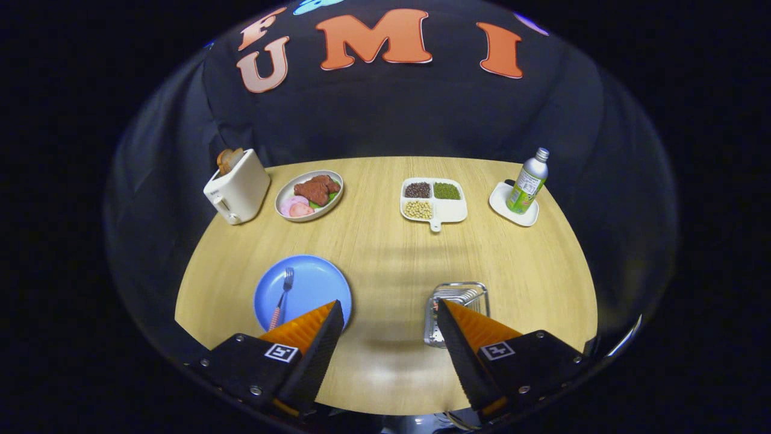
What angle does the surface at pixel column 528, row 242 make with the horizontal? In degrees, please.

0 deg

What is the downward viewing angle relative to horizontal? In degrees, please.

48 deg

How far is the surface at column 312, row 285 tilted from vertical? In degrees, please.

88 deg

